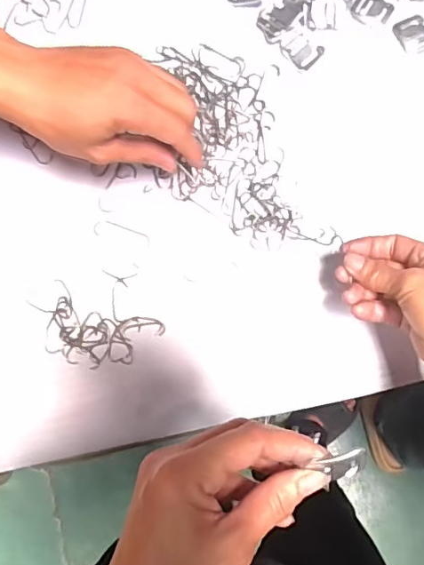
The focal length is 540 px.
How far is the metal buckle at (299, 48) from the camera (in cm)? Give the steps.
Endpoints: (289, 31), (319, 59)
Physical size: about 3.5 cm
Size in pixels = sqrt((319 - 289)^2 + (59 - 31)^2) = 41 px
Distance = focal length * physical size / size in pixels = 540 * 3.5 / 41 = 46.1 cm
